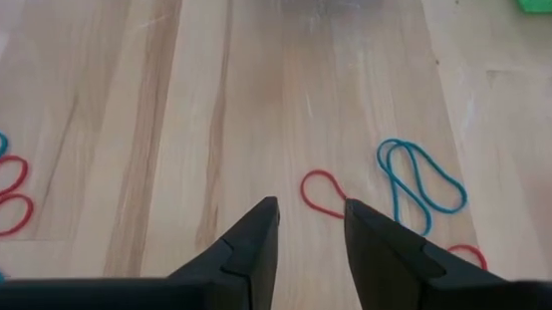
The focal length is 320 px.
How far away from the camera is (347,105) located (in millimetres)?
267

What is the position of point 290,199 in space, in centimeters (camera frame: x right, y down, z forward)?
(1.1, 3.2, 23.4)

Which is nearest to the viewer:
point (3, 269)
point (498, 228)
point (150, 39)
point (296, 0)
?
point (3, 269)

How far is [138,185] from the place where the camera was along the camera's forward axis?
23.3 cm

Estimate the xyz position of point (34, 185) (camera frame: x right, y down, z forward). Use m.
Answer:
(-0.170, 0.022, 0.230)

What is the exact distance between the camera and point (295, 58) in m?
0.284

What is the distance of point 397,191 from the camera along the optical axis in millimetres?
239

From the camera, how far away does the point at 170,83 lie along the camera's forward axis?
26.8cm

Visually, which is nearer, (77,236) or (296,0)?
(77,236)

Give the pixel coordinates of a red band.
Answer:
[322, 192]

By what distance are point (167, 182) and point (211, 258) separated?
183mm

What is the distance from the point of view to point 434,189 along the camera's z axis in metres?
0.242

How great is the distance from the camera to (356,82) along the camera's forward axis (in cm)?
27.7

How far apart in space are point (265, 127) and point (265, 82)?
4.2cm

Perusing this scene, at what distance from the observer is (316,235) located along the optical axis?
225 millimetres

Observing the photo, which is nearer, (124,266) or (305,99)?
(124,266)

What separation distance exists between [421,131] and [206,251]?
0.781ft

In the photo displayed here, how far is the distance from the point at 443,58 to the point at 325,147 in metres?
0.148
